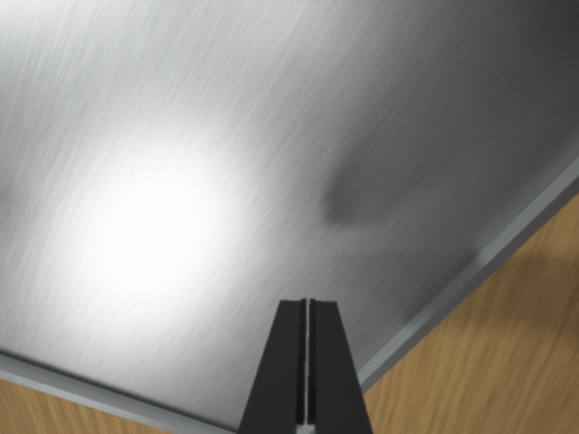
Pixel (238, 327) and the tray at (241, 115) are 103 mm apart.
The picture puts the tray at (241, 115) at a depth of 151 mm.
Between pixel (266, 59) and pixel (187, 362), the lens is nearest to pixel (266, 59).
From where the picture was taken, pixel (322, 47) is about 138 mm away.
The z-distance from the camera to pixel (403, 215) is 173 mm.
